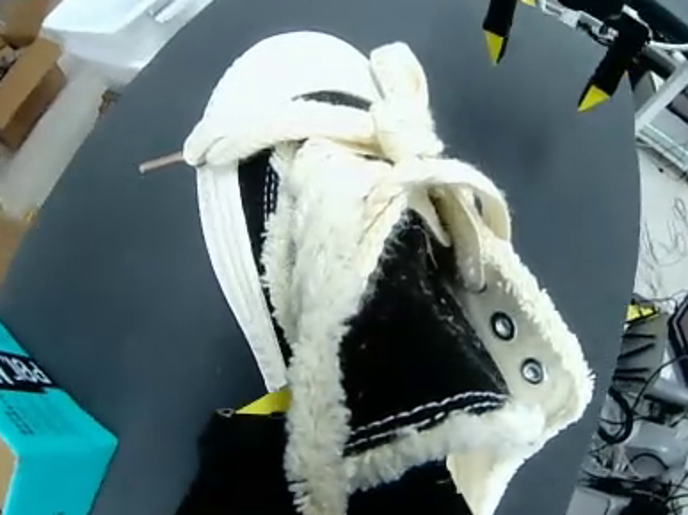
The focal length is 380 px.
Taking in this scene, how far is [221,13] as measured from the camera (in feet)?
1.509

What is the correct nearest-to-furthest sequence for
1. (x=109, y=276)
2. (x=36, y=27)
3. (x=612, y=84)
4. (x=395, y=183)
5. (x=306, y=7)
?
(x=395, y=183) → (x=612, y=84) → (x=109, y=276) → (x=306, y=7) → (x=36, y=27)

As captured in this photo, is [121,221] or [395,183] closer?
[395,183]

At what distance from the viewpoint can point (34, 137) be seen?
4.108 ft

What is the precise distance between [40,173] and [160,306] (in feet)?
4.881

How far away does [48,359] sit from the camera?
0.308m

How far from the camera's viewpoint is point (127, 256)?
1.130 ft

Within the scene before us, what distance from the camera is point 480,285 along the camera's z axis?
0.092m

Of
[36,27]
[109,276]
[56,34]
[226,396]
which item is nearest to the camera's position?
[226,396]

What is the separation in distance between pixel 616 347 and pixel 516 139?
267 millimetres

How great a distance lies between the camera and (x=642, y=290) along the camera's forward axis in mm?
1144

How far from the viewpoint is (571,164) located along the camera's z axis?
0.392 meters

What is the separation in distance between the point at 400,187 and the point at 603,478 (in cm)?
126.6

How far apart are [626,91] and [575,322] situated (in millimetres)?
423

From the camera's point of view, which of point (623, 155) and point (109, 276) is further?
point (623, 155)

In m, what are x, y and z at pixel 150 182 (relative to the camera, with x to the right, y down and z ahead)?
(-0.213, -0.082, 0.370)

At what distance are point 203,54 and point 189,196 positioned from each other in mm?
224

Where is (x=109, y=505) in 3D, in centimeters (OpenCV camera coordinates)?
(-23.6, 26.1, 26.7)

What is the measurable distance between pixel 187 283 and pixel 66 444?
0.637 feet

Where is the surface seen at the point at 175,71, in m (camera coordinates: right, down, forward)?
(-0.223, -0.247, 0.420)

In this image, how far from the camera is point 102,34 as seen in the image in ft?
1.733

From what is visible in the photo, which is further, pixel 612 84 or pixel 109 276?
pixel 109 276

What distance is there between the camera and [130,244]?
34.8cm
